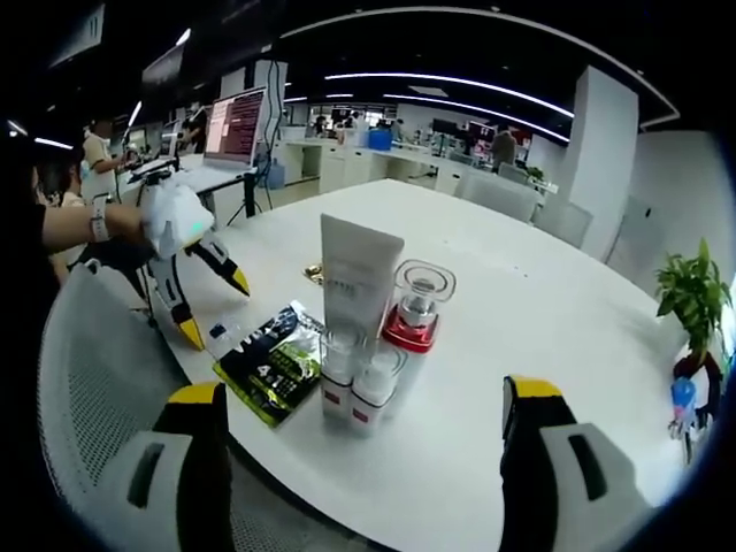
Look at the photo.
(1) For this photo, is the point at (511, 276) or the tall white tube at (359, 270) closer to the camera?
Solution: The tall white tube at (359, 270).
(2) I'd like the distance from the camera to the point at (530, 298). A rough figure will do.
Solution: 0.42 meters.
(3) Could you estimate how far the worktop at (518, 311) is from the camera? A rough figure will do.
Solution: 0.38 meters.
(4) Estimate, in the real 3D scene, the distance from the tall white tube at (359, 270) to the worktop at (518, 311). A rough figure will do.
Solution: 0.37 meters.
(5) Which has more distance from the camera: the point at (487, 194) or the point at (383, 453)?
Solution: The point at (487, 194).
(6) Please report the distance between the lens and the point at (412, 213). A rough figure will do.
Solution: 0.75 meters.
